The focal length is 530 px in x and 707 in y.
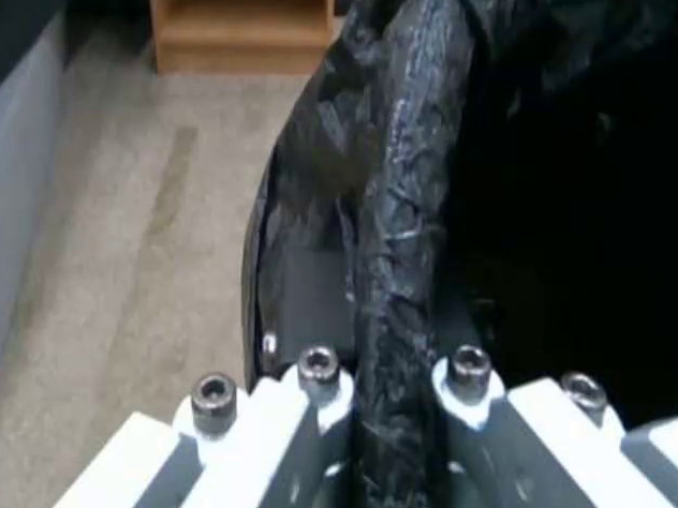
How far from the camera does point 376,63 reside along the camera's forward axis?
11.8 centimetres

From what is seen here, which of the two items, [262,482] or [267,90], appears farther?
[267,90]

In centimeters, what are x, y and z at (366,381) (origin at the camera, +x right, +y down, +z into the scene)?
(0.5, 1.6, 8.9)

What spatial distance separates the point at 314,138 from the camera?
0.434 feet

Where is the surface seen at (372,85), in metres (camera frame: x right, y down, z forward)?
(0.008, -0.029, 0.119)

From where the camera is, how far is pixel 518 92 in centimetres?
18.0

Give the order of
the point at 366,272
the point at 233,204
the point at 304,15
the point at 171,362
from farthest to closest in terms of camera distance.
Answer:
1. the point at 304,15
2. the point at 233,204
3. the point at 171,362
4. the point at 366,272

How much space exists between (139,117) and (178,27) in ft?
0.768

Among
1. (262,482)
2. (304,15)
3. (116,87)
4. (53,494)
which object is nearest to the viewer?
(262,482)

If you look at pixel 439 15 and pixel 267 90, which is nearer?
pixel 439 15

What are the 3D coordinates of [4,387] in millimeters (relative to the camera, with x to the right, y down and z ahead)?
(-395, 118, 599)

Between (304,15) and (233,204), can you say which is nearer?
(233,204)

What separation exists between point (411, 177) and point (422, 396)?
29 mm

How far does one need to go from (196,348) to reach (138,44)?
82.3 cm

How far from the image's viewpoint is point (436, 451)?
8.8cm

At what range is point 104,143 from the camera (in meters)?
0.956

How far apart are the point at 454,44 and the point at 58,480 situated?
1.868 ft

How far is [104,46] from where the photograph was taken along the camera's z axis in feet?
4.043

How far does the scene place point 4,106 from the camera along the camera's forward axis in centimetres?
66.4

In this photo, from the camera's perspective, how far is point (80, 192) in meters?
0.853

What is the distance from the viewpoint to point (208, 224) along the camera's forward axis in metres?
0.821

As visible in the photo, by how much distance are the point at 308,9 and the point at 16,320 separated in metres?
0.861

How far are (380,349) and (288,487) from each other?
0.023m
